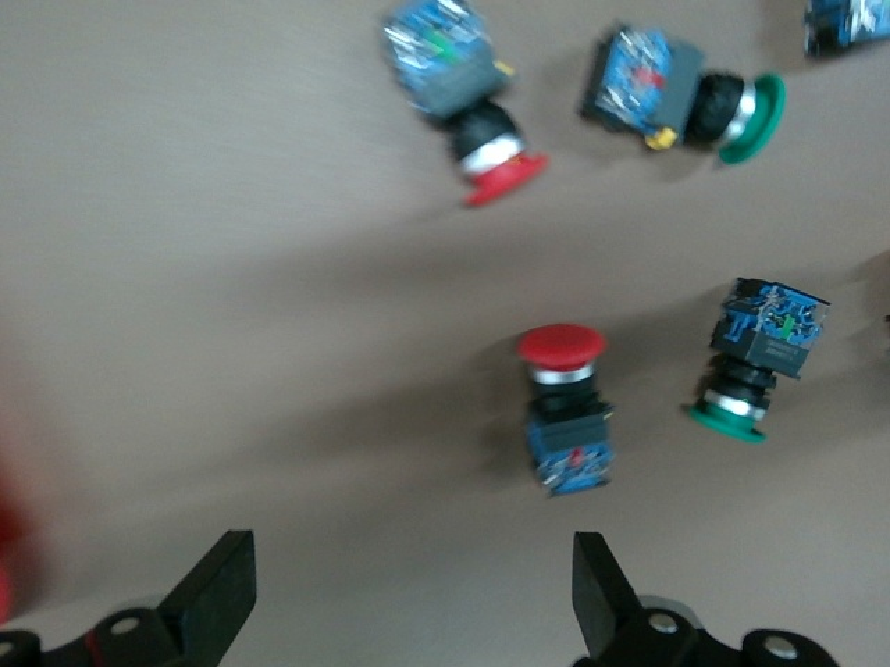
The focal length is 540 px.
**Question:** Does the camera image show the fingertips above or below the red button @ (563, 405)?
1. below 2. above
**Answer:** 1

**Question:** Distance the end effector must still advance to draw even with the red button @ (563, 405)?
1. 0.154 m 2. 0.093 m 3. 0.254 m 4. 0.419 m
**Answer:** 2

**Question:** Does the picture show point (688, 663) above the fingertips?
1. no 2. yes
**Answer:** 1

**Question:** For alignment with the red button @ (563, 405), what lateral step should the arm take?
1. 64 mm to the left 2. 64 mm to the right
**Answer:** 2

